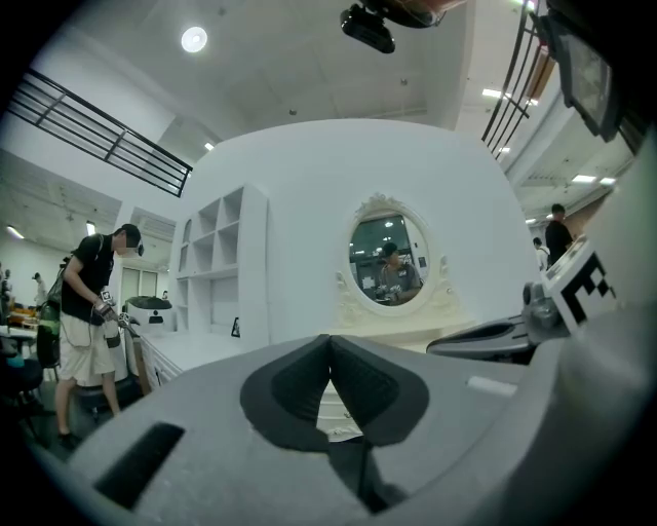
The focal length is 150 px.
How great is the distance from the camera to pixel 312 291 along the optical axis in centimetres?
95.1

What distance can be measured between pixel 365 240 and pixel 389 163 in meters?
0.60

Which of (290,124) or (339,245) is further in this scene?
(290,124)

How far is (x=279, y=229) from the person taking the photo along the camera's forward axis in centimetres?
111.6

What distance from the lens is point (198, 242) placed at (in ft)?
3.77

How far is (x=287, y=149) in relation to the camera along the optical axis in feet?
4.23

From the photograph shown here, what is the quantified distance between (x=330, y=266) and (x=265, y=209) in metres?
0.73

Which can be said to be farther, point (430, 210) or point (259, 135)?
point (259, 135)

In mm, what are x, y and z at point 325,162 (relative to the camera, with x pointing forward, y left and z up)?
(1110, 26, 783)

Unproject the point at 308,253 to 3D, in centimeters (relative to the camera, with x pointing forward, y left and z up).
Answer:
(100.7, 13.6, 5.4)

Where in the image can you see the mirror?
(386,258)

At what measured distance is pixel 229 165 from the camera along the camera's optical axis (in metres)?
1.58

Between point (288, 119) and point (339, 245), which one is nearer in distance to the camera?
point (339, 245)

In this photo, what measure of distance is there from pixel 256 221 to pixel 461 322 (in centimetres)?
136.5

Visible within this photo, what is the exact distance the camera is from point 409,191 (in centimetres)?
87.3

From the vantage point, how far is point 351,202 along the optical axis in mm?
977

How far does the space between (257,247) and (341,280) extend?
63.2cm

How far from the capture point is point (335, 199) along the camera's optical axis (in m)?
1.02
